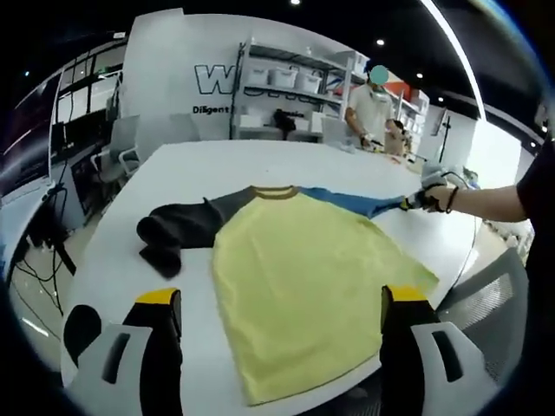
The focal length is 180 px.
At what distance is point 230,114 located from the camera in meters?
2.368

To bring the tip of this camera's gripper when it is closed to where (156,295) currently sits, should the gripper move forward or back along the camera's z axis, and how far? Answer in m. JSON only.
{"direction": "back", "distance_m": 0.046}

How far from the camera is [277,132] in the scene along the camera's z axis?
2170 mm

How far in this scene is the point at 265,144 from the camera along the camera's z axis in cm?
103.2

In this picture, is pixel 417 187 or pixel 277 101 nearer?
pixel 417 187

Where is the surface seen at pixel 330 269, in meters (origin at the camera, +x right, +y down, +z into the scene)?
(0.077, 0.098, 0.270)

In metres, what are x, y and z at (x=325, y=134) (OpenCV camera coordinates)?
(0.541, -0.897, 2.099)

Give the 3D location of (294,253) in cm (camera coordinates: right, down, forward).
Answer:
(2.1, 7.5, 29.5)

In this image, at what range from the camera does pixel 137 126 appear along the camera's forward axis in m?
1.300

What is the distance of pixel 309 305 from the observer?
0.212m

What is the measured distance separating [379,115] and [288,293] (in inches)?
69.29

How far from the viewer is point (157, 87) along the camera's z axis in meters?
1.602

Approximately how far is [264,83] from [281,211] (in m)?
2.102

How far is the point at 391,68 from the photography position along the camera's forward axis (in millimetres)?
2890

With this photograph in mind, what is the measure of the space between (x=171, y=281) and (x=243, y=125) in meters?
2.082

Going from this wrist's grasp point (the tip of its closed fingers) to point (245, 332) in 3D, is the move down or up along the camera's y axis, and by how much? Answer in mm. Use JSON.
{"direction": "down", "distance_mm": 91}

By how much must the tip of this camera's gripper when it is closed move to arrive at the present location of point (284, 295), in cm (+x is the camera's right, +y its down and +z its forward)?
(0.6, 6.6, 9.8)

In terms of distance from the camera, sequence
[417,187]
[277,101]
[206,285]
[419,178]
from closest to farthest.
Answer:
[206,285] < [417,187] < [419,178] < [277,101]

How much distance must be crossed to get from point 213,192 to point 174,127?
1.633m

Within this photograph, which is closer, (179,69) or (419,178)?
(419,178)

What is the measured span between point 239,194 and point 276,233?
0.164 meters

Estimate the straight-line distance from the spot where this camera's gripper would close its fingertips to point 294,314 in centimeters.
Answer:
11.2

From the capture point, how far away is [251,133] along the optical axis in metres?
2.213

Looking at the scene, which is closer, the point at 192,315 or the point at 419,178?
the point at 192,315

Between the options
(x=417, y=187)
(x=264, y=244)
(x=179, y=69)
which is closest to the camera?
(x=264, y=244)

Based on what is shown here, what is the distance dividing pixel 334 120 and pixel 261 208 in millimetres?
2296

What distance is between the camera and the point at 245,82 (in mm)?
1767
